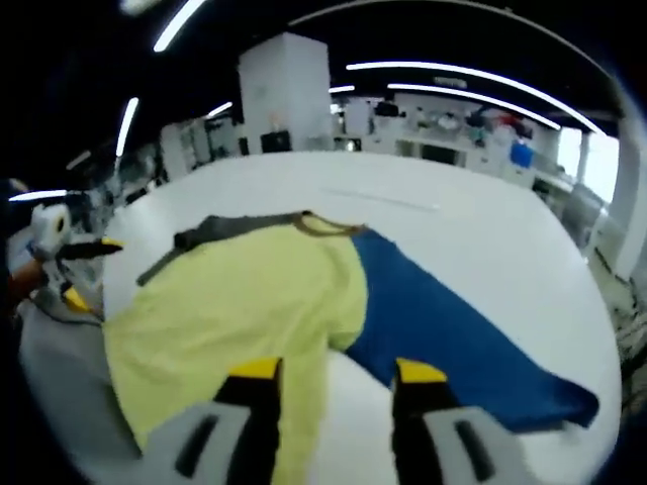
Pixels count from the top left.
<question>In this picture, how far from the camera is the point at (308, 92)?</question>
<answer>About 90.7 inches from the camera.</answer>
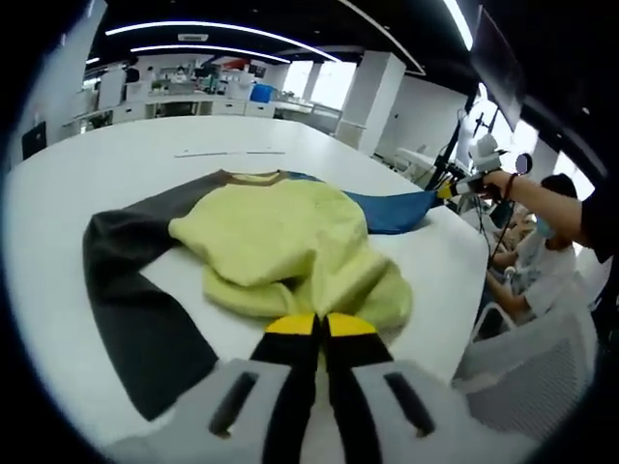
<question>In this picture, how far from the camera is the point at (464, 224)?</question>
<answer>About 21.4 inches from the camera.</answer>
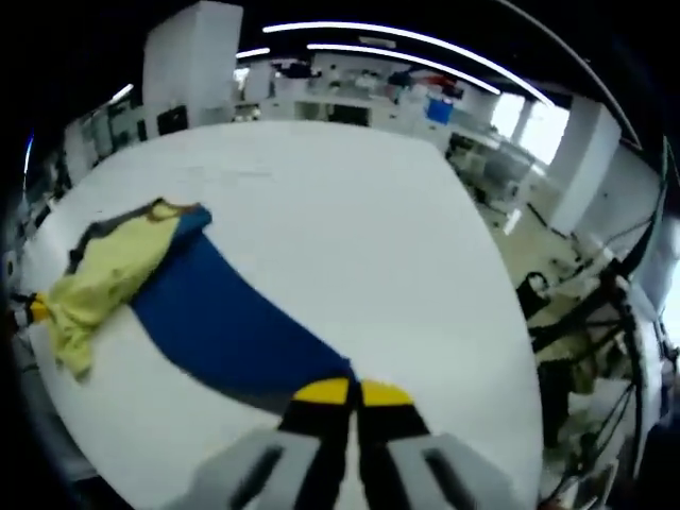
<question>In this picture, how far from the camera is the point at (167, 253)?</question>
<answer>About 9.1 inches from the camera.</answer>
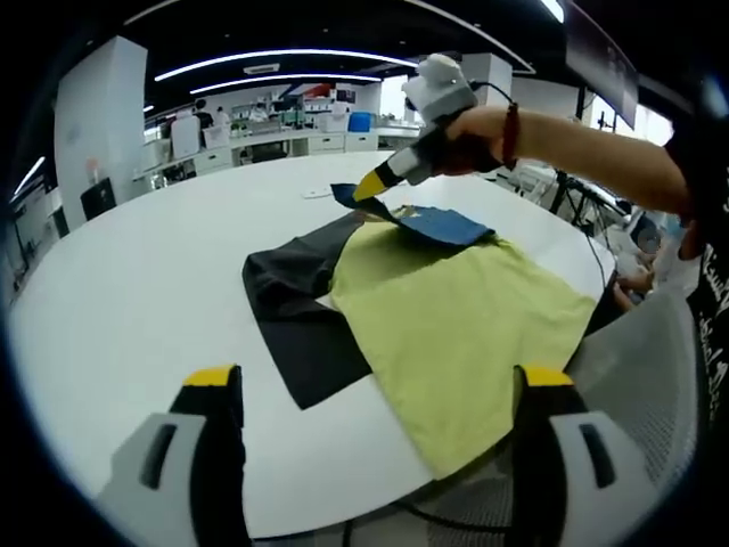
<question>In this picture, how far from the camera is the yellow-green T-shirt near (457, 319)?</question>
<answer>About 10.5 inches from the camera.</answer>
